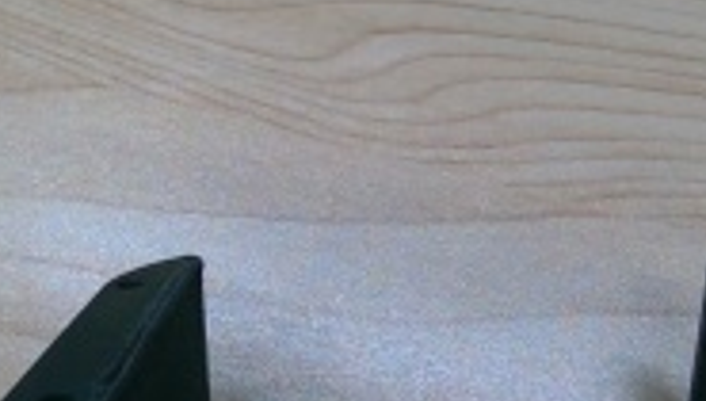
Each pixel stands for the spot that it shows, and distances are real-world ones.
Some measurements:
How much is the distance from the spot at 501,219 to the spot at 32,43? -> About 8.4 cm.
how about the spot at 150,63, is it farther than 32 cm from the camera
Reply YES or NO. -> NO.
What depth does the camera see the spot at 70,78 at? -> About 13.9 cm.
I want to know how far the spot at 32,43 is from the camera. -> About 14.3 cm.
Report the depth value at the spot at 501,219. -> About 12.1 cm.
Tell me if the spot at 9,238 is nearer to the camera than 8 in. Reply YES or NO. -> YES.
